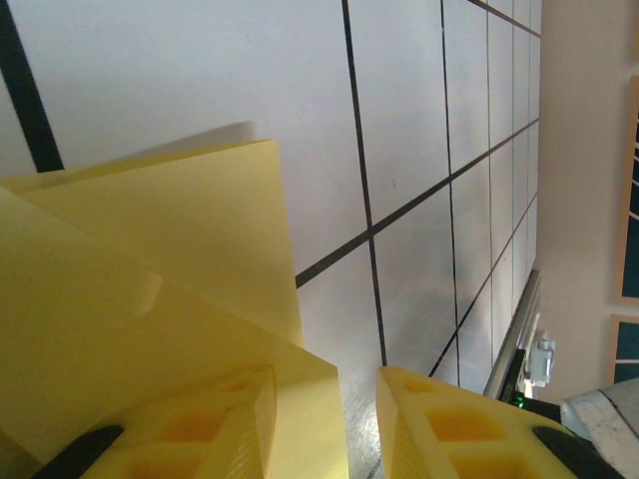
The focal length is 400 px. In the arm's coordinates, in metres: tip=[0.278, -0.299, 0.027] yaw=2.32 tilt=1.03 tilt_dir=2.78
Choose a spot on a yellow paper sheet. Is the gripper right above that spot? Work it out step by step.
Yellow paper sheet: pixel (103, 336)
Where the gripper would land: (298, 378)
Error right in the image ≈ -0.044 m
Error up in the image ≈ 0.020 m
Image right, in the arm's axes = (cos(yaw), sin(yaw)) = (cos(2.32), sin(2.32)) = (-0.681, 0.732)
Image up, in the arm's axes = (-sin(yaw), cos(yaw)) = (-0.732, -0.681)
Move = error right × image right + error up × image up = -0.044 × (-0.681, 0.732) + 0.020 × (-0.732, -0.681) = (0.015, -0.046) m
Target = tip + move = (0.278, -0.299) + (0.015, -0.046) = (0.293, -0.345) m
Distance to move = √(0.015² + (-0.046)²) = 0.048 m
Lined up (within 0.02 m)? 0.048 ≥ 0.02, so no
